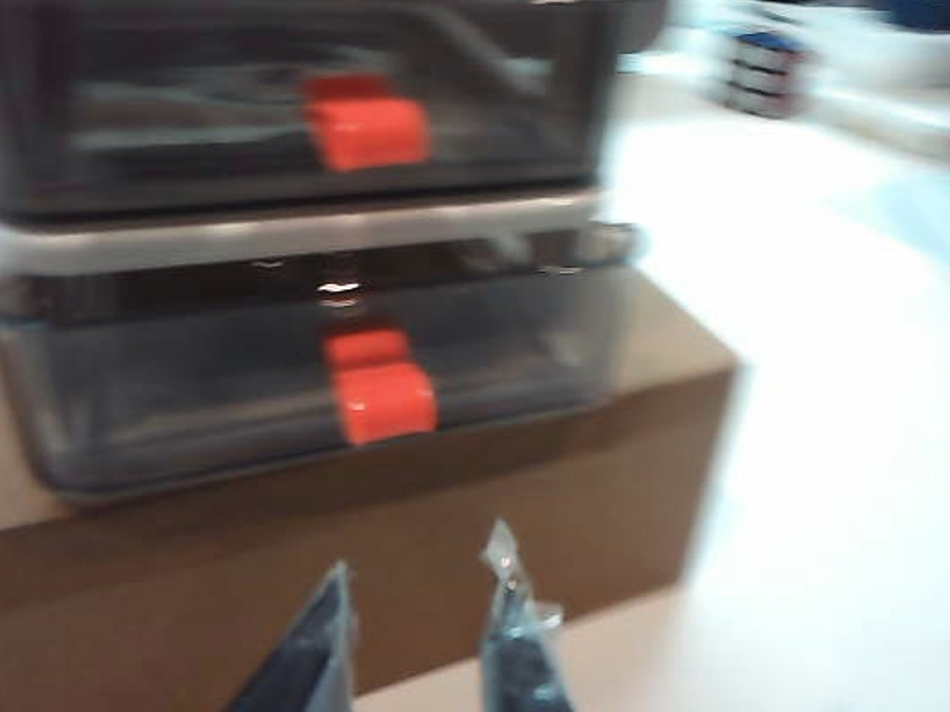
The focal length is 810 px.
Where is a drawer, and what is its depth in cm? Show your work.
Position in the image: (310, 373)
Endpoints: (10, 392), (612, 340)
Apparent size = √((612 - 10)² + (392 - 340)²) = 604 px
Physical size ≈ 13.7 cm
Depth = focal length · physical size / apparent size = 810 · 13.7 / 604 = 18.4 cm
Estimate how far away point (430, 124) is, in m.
0.180
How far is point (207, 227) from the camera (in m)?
0.165
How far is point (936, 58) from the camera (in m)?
0.779
